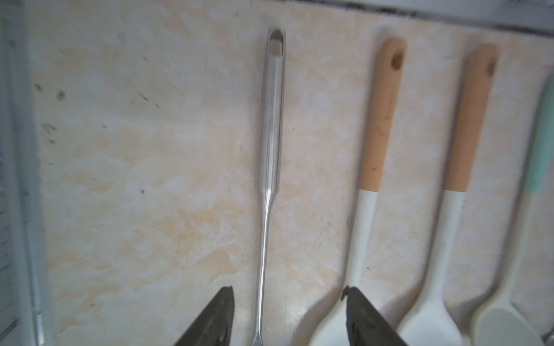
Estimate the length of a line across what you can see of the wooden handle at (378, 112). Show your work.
Real size ≈ 2.0 cm
Opposite edges: (369, 111), (392, 115)
Apparent size = √((392 − 369)² + (115 − 111)²) = 23 px
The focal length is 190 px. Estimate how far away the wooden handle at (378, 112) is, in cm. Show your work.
Distance = focal length × real size ÷ apparent size = 190 × 2.0 ÷ 23 = 16.5 cm
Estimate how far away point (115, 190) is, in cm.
17.3
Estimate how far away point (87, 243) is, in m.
0.18
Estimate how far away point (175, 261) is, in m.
0.18
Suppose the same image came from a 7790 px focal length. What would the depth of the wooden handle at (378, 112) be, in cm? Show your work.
Distance = focal length × real size ÷ apparent size = 7790 × 2.0 ÷ 23 = 677.4 cm
